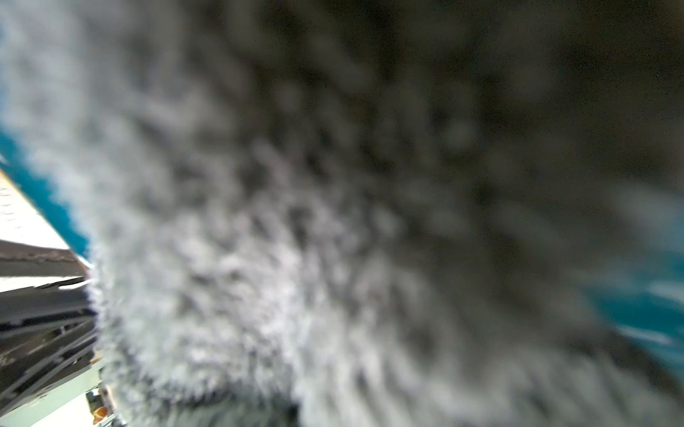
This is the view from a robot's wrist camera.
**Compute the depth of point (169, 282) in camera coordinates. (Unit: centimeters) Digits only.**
6.6

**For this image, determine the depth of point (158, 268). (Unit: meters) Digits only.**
0.066

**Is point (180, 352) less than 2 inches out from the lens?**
No.

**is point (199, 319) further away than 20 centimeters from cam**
No.

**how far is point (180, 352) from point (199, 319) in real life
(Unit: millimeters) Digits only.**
12

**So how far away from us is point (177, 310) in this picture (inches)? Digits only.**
2.6

